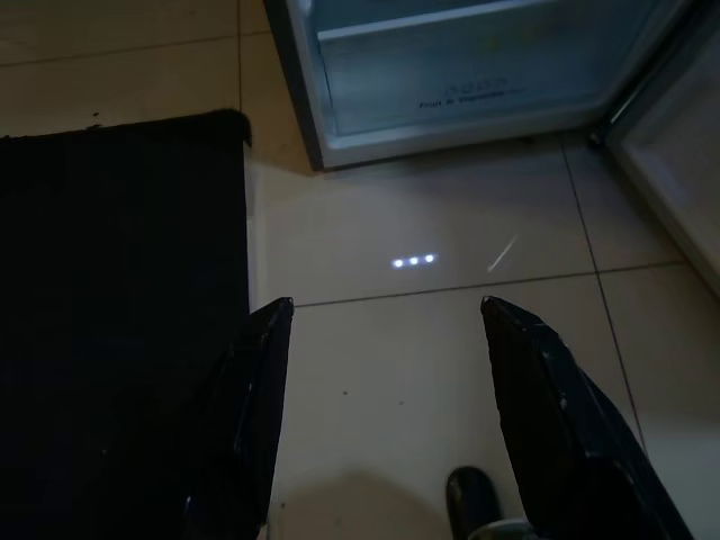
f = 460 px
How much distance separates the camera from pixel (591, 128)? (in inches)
About 32.3 inches
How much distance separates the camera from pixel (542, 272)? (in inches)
About 30.1 inches
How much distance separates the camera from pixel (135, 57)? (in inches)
About 35.9 inches
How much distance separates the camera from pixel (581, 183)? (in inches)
About 32.0 inches
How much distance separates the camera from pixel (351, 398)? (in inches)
About 27.8 inches
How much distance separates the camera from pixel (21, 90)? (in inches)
About 35.4 inches
